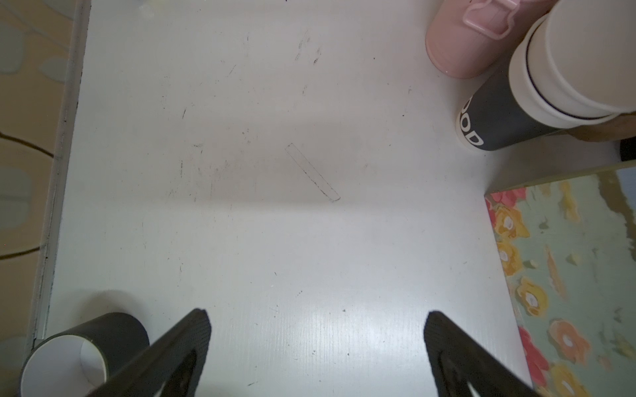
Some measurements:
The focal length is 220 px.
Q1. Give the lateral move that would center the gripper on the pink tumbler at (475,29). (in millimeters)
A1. Right 160 millimeters.

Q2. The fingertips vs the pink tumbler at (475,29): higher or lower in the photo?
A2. Lower.

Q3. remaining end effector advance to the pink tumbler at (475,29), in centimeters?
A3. 20.8 centimeters.

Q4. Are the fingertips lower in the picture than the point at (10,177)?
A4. Yes.

